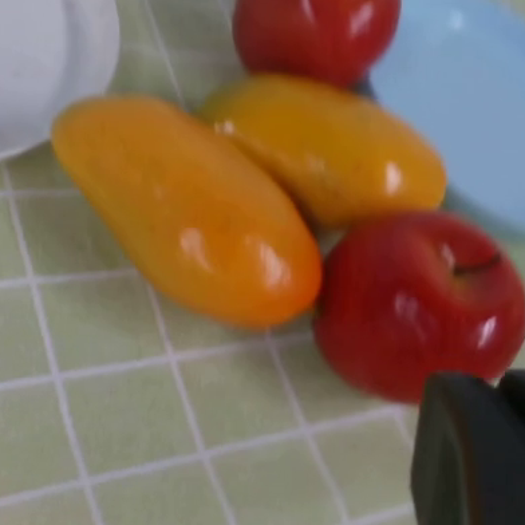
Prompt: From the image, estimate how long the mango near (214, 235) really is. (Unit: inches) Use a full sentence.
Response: The estimated length of the mango near (214, 235) is 4.4 inches.

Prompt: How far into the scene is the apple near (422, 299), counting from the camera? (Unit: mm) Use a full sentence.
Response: The distance between the lens and the apple near (422, 299) is 292 millimetres.

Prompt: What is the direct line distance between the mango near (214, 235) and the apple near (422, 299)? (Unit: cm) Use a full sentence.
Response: The estimated distance from the apple near (422, 299) to the mango near (214, 235) is 7.8 centimetres.

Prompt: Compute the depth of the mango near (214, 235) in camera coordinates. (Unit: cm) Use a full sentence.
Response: The mango near (214, 235) has a depth from the camera of 29.0 centimetres.

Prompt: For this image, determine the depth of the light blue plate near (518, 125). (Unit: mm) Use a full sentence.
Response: The camera is separated from the light blue plate near (518, 125) by 493 millimetres.

